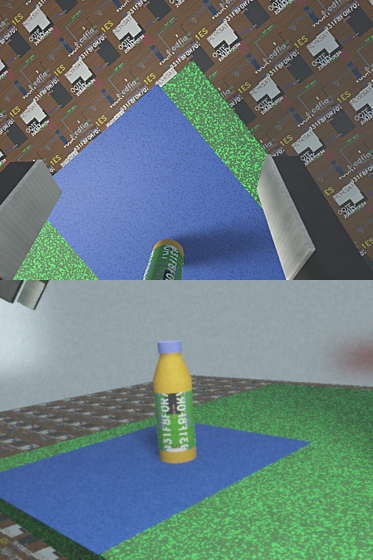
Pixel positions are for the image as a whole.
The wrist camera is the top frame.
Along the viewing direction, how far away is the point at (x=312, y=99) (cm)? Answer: Somewhere near 98.2 cm.
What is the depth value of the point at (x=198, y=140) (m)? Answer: Close to 0.303 m.
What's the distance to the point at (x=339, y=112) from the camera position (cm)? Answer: Maybe 98.2 cm.
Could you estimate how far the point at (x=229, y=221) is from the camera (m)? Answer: 0.314 m or so.
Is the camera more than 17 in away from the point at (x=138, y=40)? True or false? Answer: true
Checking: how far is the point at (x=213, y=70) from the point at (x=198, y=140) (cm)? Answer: Best guess: 77.3 cm.
